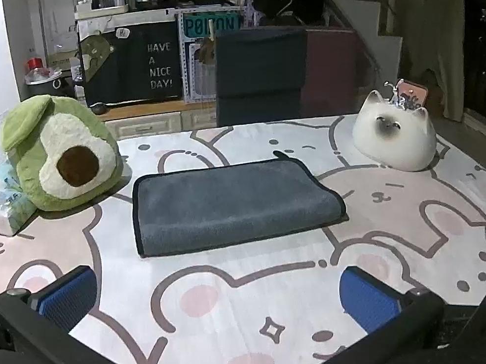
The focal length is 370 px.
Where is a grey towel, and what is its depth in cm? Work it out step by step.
Location: (234, 203)
Endpoints: (132, 220), (324, 185)
Apparent span = √((324 - 132)² + (220 - 185)²) = 195 px
Actual span ≈ 30.3 cm
Distance = focal length · actual span / apparent span = 370 · 30.3 / 195 = 57.5 cm
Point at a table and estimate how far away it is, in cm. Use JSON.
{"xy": [269, 291], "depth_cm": 42.6}
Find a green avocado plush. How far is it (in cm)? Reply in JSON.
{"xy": [62, 154], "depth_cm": 53.4}
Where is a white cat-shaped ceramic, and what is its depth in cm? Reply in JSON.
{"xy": [396, 138], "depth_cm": 62.3}
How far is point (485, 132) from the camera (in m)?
2.43
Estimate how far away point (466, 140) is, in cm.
236.3
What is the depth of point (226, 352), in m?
0.36
